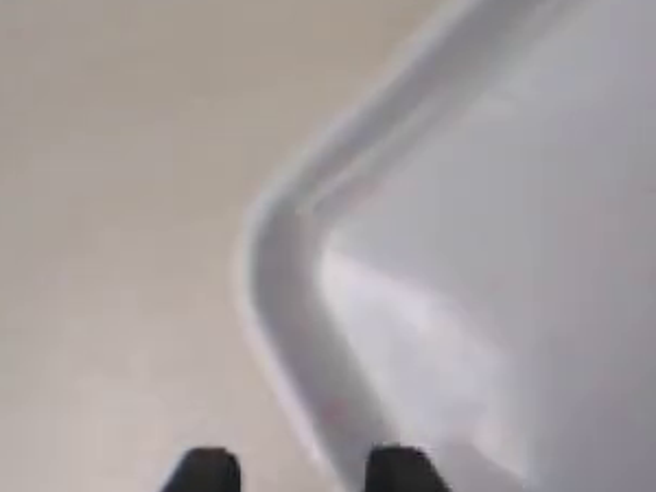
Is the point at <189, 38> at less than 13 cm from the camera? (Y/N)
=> N
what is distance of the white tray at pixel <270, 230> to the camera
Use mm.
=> 284 mm
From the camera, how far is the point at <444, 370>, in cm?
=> 25.4 cm
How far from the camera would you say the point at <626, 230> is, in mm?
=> 232 mm
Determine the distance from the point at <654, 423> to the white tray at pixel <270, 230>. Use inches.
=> 4.3 in
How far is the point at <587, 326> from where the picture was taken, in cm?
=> 23.5 cm
